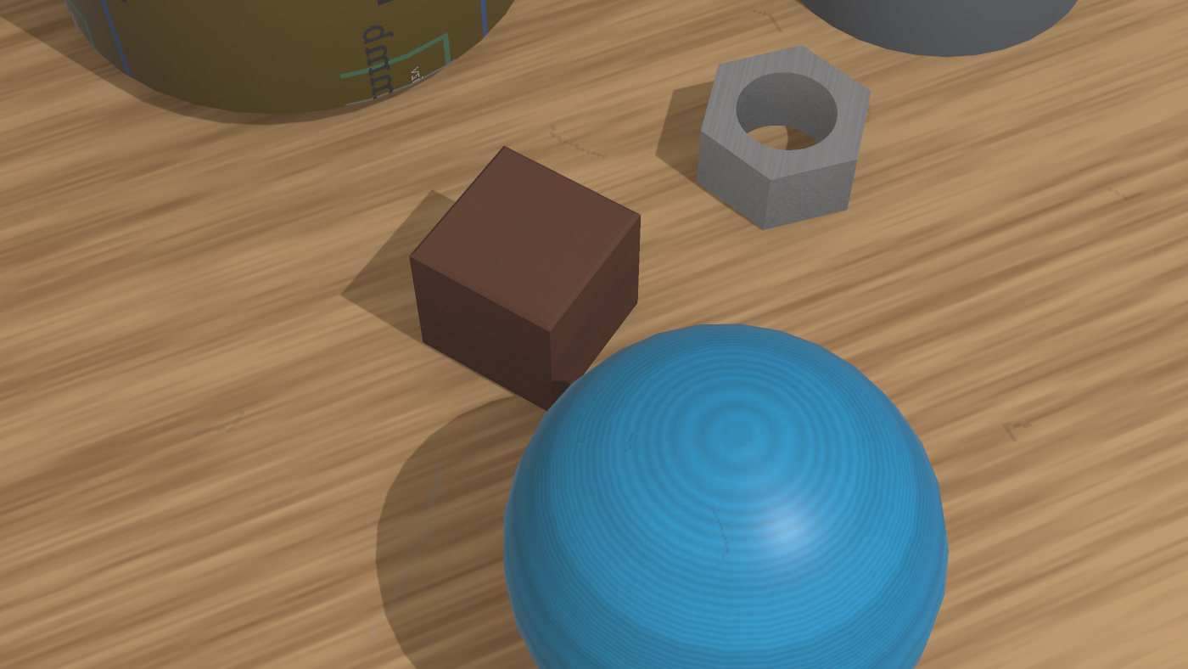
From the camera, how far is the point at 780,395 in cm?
19.8

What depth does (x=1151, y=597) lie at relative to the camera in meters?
0.245

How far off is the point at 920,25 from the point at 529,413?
0.100 meters

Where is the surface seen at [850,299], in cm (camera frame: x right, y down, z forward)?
(4.1, -0.6, 27.3)

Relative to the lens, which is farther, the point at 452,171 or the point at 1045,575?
the point at 452,171

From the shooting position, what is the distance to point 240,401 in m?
0.263

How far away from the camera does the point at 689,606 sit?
191mm

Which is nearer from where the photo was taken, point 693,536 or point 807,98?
point 693,536

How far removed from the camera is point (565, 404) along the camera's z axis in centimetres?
21.0

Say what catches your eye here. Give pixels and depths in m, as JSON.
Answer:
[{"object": "ball", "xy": [725, 514], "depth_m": 0.191}]

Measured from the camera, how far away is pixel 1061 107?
29.5 cm

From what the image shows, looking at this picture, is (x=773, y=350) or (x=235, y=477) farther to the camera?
(x=235, y=477)

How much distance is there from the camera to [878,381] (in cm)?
26.5

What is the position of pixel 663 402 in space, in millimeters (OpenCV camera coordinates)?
(8, 8, 199)

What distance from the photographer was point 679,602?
0.626ft

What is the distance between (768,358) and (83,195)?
0.137m

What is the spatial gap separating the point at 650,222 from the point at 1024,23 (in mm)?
78

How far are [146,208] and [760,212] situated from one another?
102mm
